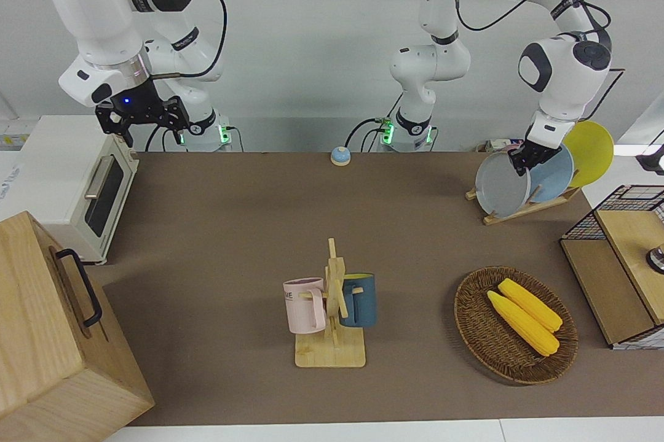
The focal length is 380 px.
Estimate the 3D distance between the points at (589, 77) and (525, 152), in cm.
23.0
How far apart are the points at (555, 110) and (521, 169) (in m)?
0.221
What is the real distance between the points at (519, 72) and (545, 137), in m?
0.161
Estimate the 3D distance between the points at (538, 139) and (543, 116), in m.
0.054
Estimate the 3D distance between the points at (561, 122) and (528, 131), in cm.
9.2
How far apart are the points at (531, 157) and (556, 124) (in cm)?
13.4
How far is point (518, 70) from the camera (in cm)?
84.3
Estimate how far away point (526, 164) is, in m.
0.960
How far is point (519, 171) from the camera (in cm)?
99.3
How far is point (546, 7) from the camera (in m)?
0.861
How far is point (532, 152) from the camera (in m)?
0.919
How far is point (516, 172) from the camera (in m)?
1.000
